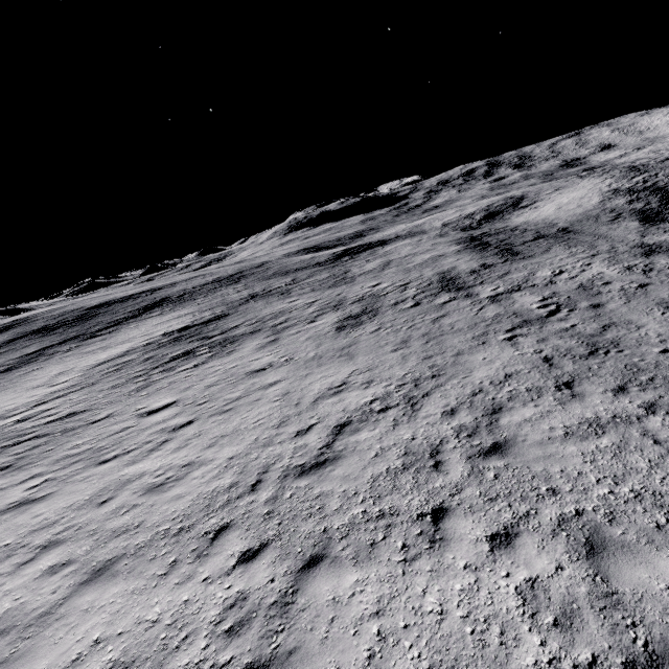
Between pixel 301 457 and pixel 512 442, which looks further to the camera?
pixel 301 457

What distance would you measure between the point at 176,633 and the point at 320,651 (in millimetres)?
2160

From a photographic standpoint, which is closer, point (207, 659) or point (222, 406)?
point (207, 659)

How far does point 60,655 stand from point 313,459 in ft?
16.7

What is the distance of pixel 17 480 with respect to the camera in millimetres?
10922

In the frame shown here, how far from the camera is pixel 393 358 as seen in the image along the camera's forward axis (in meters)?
13.9

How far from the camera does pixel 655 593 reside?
397 cm

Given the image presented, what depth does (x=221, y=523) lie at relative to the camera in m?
6.74

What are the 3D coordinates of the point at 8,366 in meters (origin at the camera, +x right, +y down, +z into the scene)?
(-33.31, 3.26, 34.22)

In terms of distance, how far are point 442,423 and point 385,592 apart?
464 cm

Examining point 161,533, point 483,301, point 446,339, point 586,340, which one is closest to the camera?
point 161,533

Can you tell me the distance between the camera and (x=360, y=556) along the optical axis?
5.30 meters

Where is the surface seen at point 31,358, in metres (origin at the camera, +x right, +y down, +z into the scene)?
(-32.14, 2.50, 35.53)

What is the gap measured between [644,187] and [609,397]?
43.8 m

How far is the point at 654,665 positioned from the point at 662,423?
5209mm

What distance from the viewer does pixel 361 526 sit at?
5883 millimetres

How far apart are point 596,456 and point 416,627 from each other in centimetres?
474

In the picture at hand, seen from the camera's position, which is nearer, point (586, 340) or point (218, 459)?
point (218, 459)

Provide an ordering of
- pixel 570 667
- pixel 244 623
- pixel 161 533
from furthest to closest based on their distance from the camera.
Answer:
pixel 161 533 → pixel 244 623 → pixel 570 667

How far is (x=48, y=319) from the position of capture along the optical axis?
55.2 meters

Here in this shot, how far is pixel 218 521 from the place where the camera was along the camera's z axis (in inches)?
268

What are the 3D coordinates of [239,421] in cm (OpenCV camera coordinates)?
(-322, 297, 1140)

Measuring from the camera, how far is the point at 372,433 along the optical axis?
29.1ft
